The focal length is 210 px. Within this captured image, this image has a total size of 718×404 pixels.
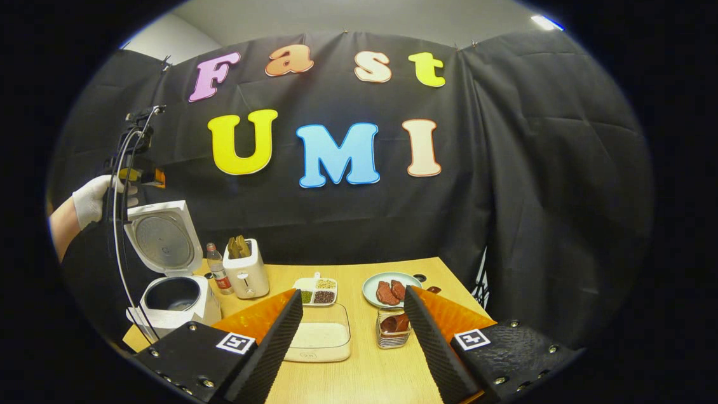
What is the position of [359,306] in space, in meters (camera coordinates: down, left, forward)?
(0.359, -0.006, 0.548)

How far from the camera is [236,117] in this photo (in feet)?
2.219

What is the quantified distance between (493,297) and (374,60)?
4.863ft

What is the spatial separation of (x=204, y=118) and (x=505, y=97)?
1.438 m

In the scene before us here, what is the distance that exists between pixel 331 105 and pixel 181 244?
0.803m

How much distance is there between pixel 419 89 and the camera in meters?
0.847

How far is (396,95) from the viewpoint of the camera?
0.834 metres

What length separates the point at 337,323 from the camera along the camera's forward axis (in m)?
0.464

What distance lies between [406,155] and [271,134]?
0.590 m

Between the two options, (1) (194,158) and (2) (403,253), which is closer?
(1) (194,158)

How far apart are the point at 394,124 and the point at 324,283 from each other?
0.794 metres

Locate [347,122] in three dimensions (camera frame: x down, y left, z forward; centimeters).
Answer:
(-38.2, 4.5, 81.4)

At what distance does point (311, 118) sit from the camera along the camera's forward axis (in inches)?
30.58

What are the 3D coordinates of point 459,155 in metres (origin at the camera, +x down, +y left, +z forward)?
(-0.262, -0.502, 0.917)

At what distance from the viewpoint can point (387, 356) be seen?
342 mm

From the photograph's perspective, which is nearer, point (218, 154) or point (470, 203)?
point (218, 154)

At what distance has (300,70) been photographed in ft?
2.330

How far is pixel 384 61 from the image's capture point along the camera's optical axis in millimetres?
794

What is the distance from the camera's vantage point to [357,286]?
658 millimetres

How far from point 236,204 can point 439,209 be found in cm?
91.2
